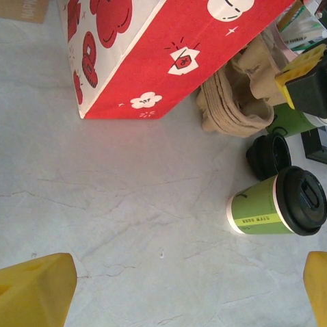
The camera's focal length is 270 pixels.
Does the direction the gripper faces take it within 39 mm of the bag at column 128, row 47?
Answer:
no
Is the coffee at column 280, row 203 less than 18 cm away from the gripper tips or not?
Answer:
no
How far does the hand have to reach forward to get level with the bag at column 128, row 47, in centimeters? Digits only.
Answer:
16.7
